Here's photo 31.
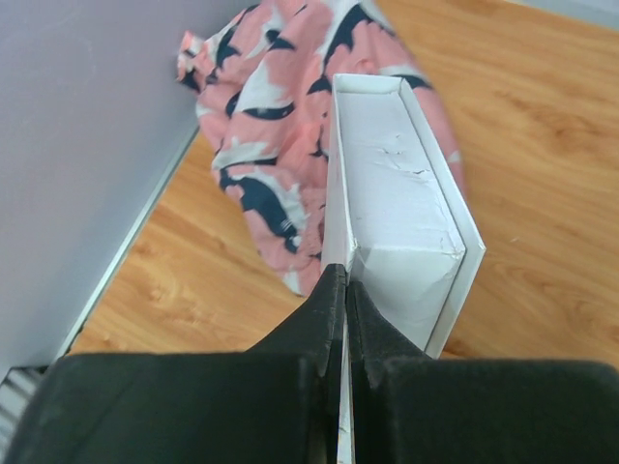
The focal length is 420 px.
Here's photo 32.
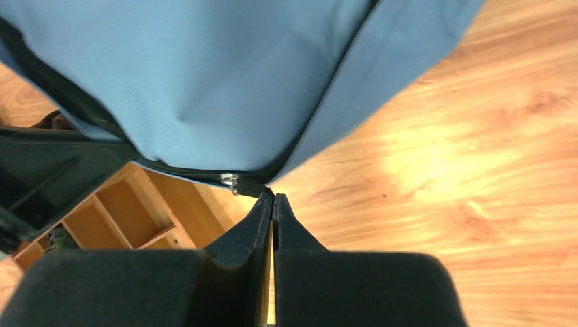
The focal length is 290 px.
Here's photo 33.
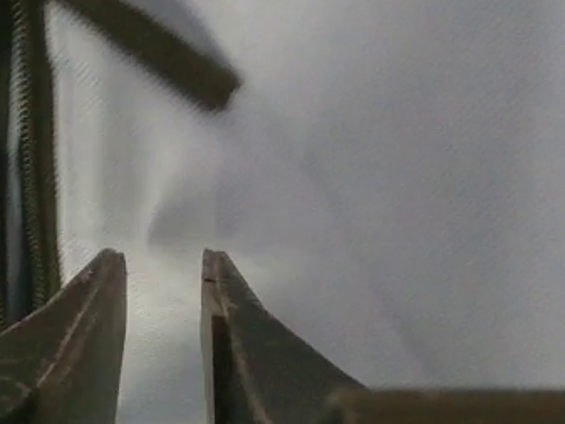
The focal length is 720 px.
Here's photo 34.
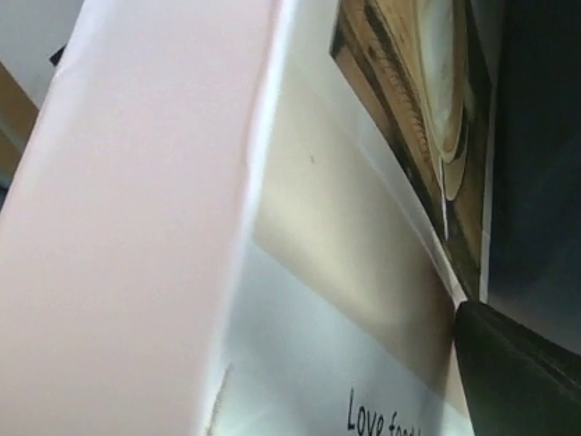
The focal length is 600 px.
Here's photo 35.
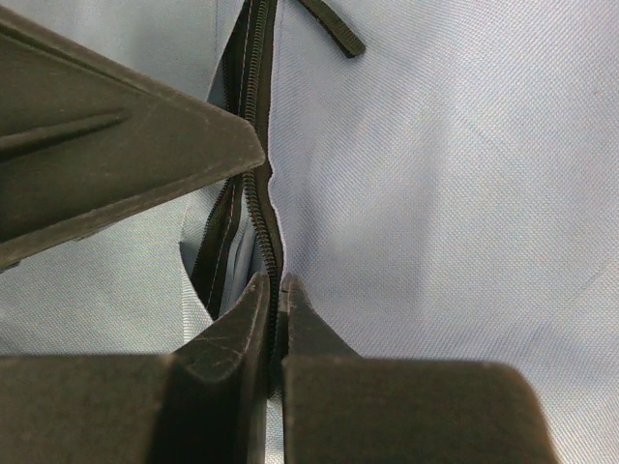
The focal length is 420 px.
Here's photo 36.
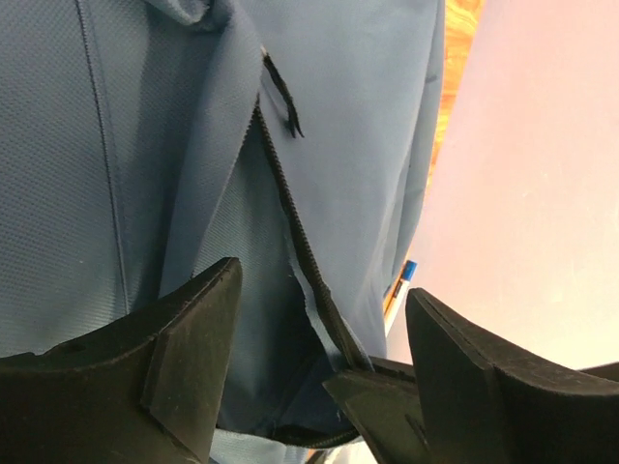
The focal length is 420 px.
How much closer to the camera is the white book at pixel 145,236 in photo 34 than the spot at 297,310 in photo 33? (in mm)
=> 71
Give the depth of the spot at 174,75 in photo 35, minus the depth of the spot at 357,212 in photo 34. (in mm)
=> 102
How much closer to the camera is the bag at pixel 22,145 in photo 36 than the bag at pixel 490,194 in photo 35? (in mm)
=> 71
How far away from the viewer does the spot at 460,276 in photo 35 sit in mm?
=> 176
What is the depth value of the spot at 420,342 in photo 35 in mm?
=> 182
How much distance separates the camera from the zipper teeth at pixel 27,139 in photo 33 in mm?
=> 149
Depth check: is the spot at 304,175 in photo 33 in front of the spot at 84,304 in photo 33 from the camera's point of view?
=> no
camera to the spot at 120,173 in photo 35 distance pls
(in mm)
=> 102
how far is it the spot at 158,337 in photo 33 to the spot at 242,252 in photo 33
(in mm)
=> 30
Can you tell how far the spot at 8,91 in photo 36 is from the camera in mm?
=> 97
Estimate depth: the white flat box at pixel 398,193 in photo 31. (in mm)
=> 160
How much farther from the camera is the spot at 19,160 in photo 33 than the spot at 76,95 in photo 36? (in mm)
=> 42
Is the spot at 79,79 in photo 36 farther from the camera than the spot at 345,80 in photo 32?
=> no
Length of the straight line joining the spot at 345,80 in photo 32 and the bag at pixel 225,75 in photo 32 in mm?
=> 73
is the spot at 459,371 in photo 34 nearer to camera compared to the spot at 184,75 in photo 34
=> no
